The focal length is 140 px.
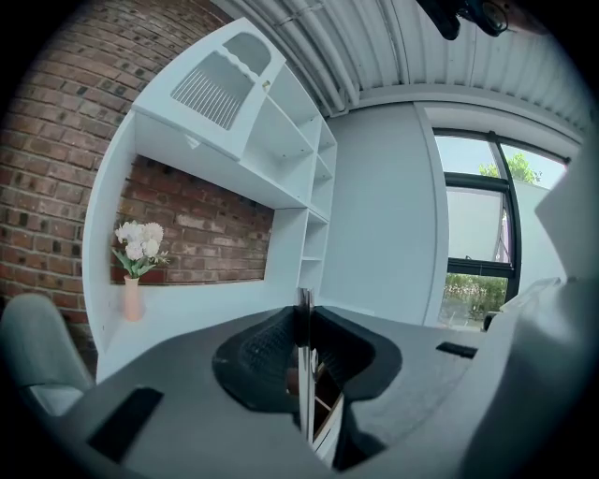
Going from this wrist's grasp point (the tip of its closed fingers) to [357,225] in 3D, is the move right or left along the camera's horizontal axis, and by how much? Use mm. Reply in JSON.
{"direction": "right", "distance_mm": 409}

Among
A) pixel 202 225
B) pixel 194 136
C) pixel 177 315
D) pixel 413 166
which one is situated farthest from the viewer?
pixel 413 166

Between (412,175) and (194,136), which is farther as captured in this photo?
(412,175)

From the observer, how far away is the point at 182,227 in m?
0.482

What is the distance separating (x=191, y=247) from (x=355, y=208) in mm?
1053

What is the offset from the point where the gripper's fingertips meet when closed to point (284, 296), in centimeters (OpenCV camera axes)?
(-9.4, 24.0, 58.3)

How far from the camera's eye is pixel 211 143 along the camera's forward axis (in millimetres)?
272

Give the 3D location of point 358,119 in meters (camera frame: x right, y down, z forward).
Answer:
(0.649, -1.345, 1.237)

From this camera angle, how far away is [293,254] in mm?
701

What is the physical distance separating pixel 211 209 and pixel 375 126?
165.4 cm

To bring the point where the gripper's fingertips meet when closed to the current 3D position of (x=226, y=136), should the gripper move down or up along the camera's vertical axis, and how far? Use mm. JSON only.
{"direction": "up", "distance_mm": 323}

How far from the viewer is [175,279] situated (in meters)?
0.461

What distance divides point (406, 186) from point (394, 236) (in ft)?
1.389

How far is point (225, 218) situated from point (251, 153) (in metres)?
0.358

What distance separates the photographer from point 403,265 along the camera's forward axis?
33.98 inches

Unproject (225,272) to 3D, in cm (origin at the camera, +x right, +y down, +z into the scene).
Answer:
(-38.7, 17.2, 66.1)

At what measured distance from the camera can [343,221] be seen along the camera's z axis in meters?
1.038

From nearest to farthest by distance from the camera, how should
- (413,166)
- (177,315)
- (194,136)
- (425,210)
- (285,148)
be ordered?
1. (194,136)
2. (177,315)
3. (285,148)
4. (425,210)
5. (413,166)

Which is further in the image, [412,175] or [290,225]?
[412,175]

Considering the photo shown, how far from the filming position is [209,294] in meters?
0.517

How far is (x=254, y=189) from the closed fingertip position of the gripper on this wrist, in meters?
0.549

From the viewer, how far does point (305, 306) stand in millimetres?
93

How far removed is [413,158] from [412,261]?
87.0cm

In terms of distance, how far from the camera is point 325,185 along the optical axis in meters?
0.968

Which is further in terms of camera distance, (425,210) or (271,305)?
(425,210)

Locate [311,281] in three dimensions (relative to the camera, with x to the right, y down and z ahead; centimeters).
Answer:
(6.9, 28.2, 92.0)

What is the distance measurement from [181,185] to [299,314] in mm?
661
